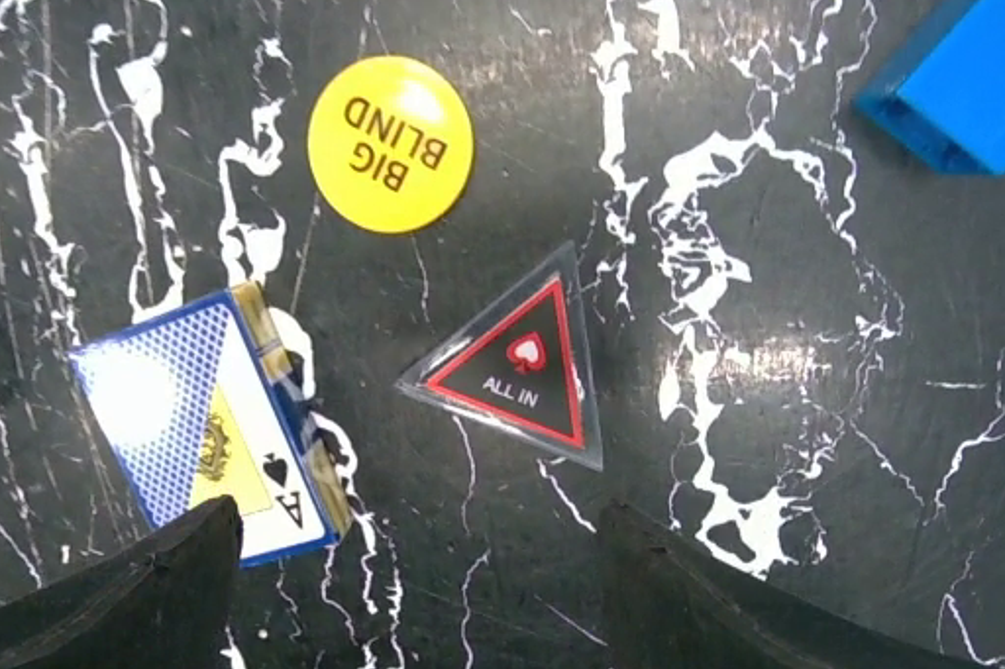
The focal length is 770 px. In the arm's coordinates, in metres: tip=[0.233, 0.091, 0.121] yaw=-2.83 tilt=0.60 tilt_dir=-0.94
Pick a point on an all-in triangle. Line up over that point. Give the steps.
All-in triangle: pixel (513, 369)
Where the gripper would land: (481, 388)
Offset right in the image ≈ 0.010 m
Offset up in the image ≈ 0.007 m
Image right, in the arm's axes = (cos(yaw), sin(yaw)) = (cos(-2.83), sin(-2.83)) = (-0.952, -0.307)
Image up, in the arm's axes = (-sin(yaw), cos(yaw)) = (0.307, -0.952)
Move = offset right × image right + offset up × image up = 0.010 × (-0.952, -0.307) + 0.007 × (0.307, -0.952) = (-0.007, -0.010) m
New position = tip + move = (0.233, 0.091) + (-0.007, -0.010) = (0.226, 0.081) m
Length of the move = √((-0.007)² + (-0.010)²) = 0.012 m
Already lined up (within 0.02 m)? 0.012 < 0.02, so yes
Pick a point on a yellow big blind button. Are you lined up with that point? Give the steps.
Yellow big blind button: pixel (391, 126)
Where the gripper would land: (481, 388)
Offset right in the image ≈ -0.028 m
Offset up in the image ≈ 0.078 m
Image right, in the arm's axes = (cos(yaw), sin(yaw)) = (cos(-2.83), sin(-2.83)) = (-0.952, -0.307)
Image up, in the arm's axes = (-sin(yaw), cos(yaw)) = (0.307, -0.952)
Move = offset right × image right + offset up × image up = -0.028 × (-0.952, -0.307) + 0.078 × (0.307, -0.952) = (0.051, -0.066) m
New position = tip + move = (0.233, 0.091) + (0.051, -0.066) = (0.284, 0.025) m
Length of the move = √(0.051² + (-0.066)²) = 0.083 m
Lined up (within 0.02 m)? 0.083 ≥ 0.02, so no
